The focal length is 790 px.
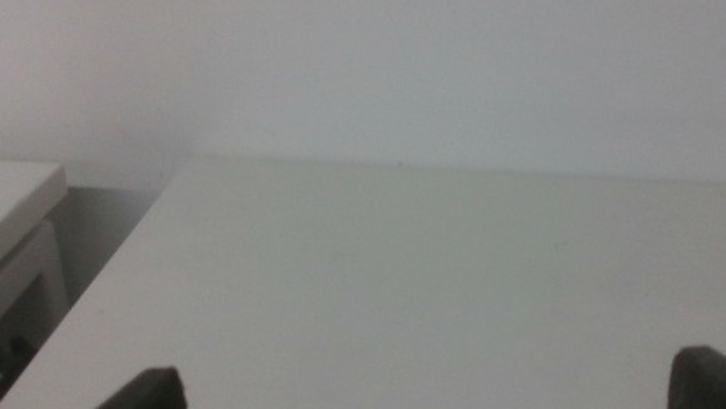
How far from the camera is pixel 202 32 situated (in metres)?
0.638

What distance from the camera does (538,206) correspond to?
23.94 inches

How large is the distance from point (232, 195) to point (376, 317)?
206 millimetres

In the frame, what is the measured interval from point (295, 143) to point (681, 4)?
32.6cm

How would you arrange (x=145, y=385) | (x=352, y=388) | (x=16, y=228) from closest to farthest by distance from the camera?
(x=145, y=385), (x=352, y=388), (x=16, y=228)

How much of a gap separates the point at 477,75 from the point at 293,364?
1.011 ft

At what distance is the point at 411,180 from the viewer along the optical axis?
0.651m

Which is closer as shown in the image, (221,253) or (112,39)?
(221,253)

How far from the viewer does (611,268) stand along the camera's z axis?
0.519 meters

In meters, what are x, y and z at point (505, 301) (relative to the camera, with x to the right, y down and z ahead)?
(0.087, 0.060, 0.477)

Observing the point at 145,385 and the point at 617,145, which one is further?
the point at 617,145

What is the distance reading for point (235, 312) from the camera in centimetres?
46.5

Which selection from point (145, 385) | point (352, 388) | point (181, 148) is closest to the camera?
point (145, 385)

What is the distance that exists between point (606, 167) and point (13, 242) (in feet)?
1.516

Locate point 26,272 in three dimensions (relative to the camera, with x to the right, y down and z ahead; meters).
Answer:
(-0.252, 0.051, 0.612)

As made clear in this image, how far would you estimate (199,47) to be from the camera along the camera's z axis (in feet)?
2.109

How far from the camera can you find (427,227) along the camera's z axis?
571 millimetres

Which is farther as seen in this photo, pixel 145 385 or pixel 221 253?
pixel 221 253

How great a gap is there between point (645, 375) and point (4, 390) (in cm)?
37.9

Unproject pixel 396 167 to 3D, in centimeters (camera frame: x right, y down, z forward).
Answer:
(2.8, -3.1, 67.5)

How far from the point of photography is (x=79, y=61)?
659mm

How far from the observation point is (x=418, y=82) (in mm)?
636

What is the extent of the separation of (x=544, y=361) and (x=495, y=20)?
0.294 meters
